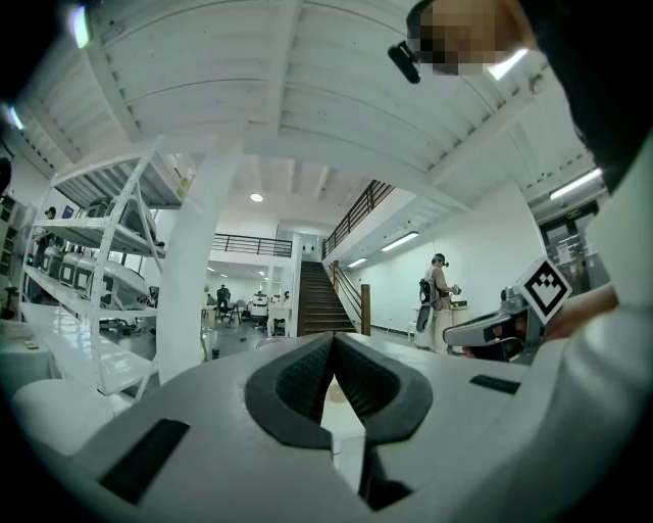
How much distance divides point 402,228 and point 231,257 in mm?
6606

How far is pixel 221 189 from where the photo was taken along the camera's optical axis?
105.8cm

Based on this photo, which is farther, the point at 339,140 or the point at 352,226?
the point at 352,226

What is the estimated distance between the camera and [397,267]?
4.066 meters

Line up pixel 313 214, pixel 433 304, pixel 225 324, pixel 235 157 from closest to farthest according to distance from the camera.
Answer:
pixel 235 157 → pixel 433 304 → pixel 225 324 → pixel 313 214

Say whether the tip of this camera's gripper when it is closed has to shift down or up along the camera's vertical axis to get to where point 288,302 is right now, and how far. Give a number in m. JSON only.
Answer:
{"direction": "down", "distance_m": 0.862}

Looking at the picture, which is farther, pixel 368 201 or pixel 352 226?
pixel 352 226

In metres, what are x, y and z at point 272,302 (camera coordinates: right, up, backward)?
(-2.164, -1.659, -5.463)

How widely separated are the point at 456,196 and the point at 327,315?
11.836 ft

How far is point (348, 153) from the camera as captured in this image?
150.7 centimetres

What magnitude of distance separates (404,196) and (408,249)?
1.904m

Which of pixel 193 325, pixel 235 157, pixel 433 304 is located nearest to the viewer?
pixel 193 325

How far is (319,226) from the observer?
7.955 meters

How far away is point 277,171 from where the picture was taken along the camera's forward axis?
5.910m

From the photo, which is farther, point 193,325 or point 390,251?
point 390,251

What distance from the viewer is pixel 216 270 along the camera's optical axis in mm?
6163

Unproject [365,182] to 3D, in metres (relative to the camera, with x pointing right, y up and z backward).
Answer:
(1.586, 3.441, -6.384)

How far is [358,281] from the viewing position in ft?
19.307

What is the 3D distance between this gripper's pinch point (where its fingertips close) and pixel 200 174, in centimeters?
149.3

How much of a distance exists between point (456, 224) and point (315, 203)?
21.986ft

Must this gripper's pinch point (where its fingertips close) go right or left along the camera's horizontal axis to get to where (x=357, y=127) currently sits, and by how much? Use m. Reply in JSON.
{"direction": "right", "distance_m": 0.276}

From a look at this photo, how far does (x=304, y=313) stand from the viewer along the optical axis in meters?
2.748

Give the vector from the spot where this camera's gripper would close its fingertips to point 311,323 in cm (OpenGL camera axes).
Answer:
(-43.0, -140.3, -318.9)

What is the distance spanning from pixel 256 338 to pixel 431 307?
3.377 meters

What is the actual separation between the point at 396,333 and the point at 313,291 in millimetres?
2624

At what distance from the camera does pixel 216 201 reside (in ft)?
3.351

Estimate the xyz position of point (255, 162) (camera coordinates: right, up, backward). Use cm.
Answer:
(-302.6, 388.9, -526.2)
